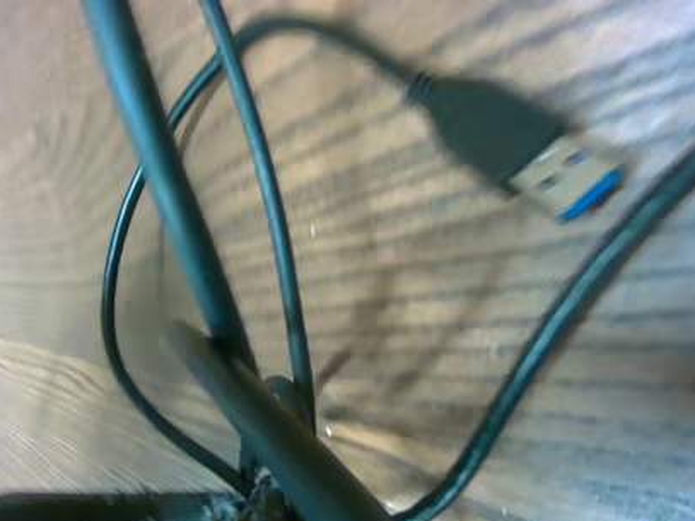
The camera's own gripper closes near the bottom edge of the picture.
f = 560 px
(1) how much sideways and how much vertical for the gripper to target the USB plug near (502, 134)
Use mm. Number only. Positive means right and down.
Solution: +38, -56
(2) Project the fingertip-to-USB plug near (502, 134) vector onto the approach axis: how long is it, in mm? Number only.
Solution: 46
